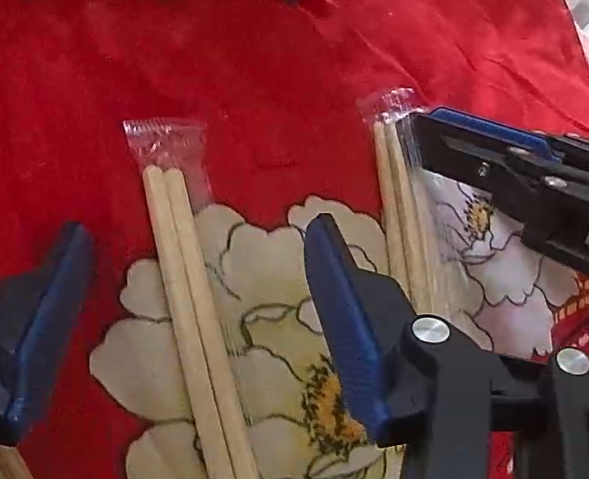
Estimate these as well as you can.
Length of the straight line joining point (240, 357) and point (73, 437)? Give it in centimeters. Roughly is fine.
4 cm

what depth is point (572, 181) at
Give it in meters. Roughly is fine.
0.13 m

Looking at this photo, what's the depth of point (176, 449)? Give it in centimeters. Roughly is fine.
11 cm

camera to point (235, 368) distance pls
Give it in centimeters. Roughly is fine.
12 cm

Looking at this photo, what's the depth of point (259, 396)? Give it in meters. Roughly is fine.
0.12 m

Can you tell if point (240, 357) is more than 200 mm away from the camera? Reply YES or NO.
NO

